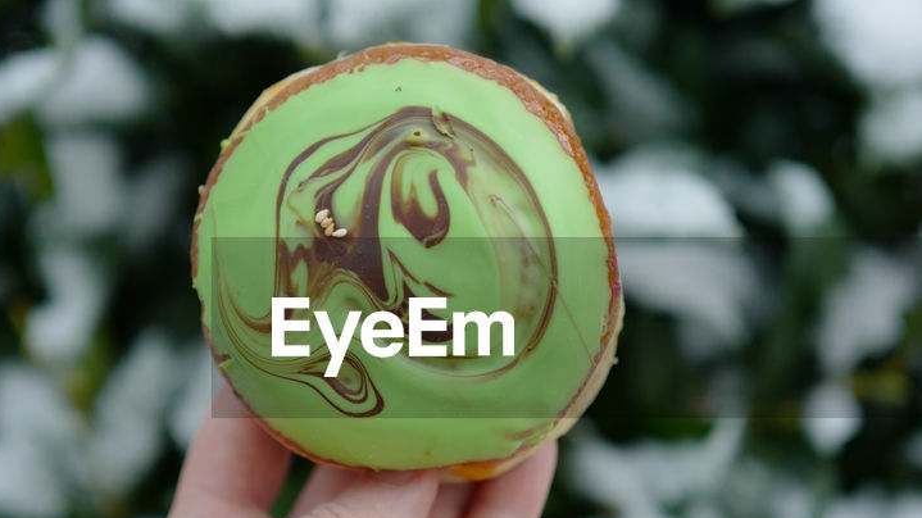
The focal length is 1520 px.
Hey, how wide's the green glazed donut @ <408, 263>? (in mm)
86mm.
